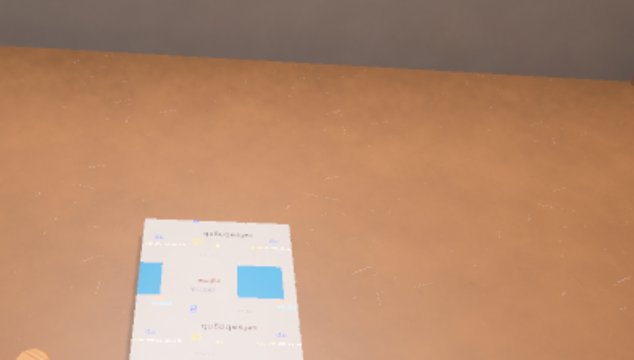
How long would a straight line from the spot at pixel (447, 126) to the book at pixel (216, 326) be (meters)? 0.426
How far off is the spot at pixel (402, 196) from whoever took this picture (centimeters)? 71.0
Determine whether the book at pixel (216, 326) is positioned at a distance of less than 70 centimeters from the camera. Yep.
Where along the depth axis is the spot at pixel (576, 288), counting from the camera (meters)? 0.647
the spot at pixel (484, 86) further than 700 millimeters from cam Yep.
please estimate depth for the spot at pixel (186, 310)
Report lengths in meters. 0.520
